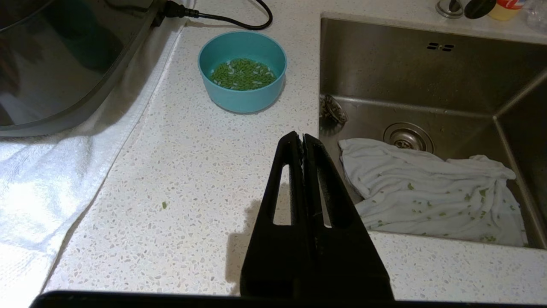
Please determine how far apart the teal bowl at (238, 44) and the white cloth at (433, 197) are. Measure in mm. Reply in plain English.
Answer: Measured point to point, the teal bowl at (238, 44) and the white cloth at (433, 197) are 445 mm apart.
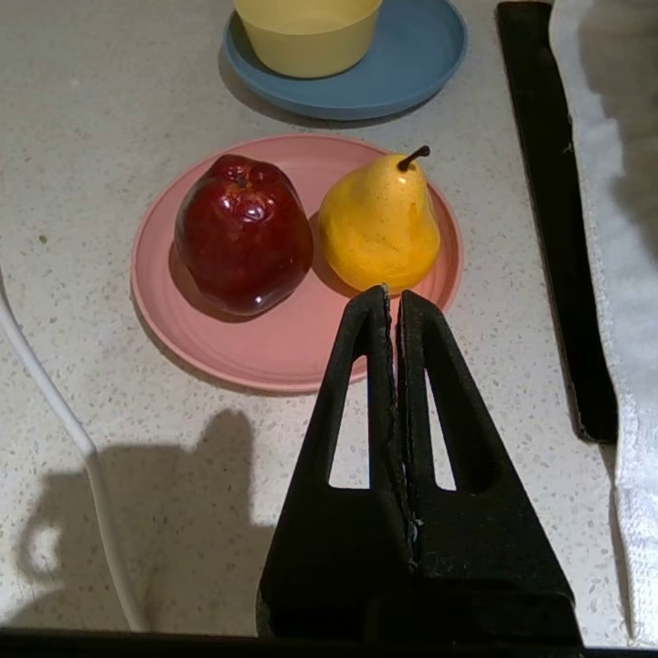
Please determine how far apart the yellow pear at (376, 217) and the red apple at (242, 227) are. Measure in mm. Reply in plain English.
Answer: Measured point to point, the yellow pear at (376, 217) and the red apple at (242, 227) are 71 mm apart.
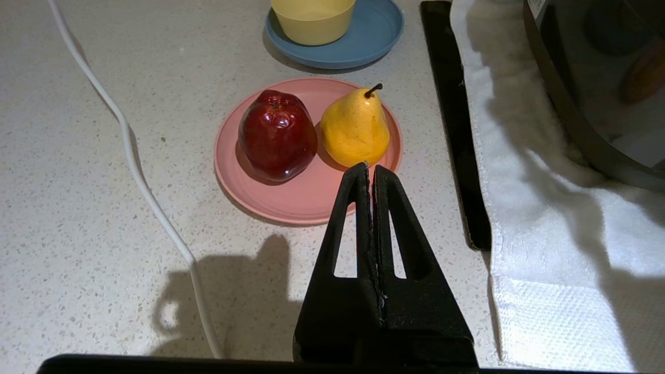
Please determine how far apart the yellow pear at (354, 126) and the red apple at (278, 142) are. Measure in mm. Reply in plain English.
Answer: Measured point to point, the yellow pear at (354, 126) and the red apple at (278, 142) are 71 mm apart.
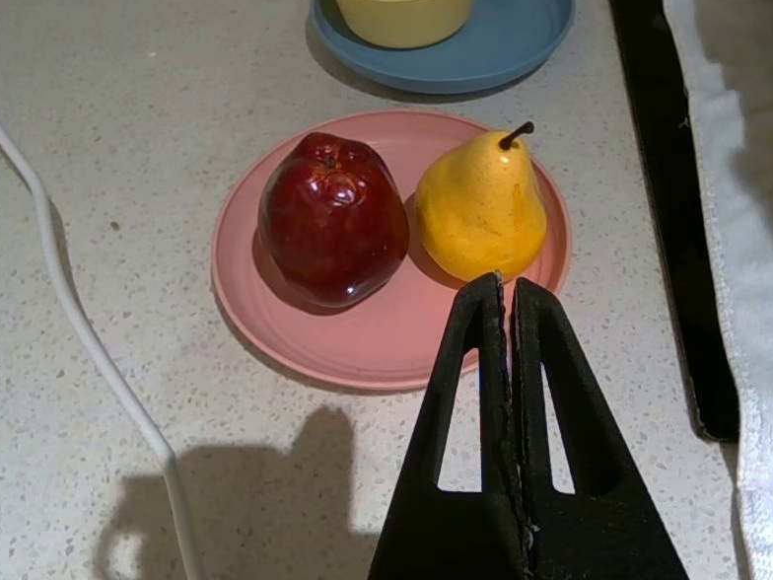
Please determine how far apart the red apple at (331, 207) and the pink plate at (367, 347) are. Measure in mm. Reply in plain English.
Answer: Measured point to point, the red apple at (331, 207) and the pink plate at (367, 347) are 81 mm apart.
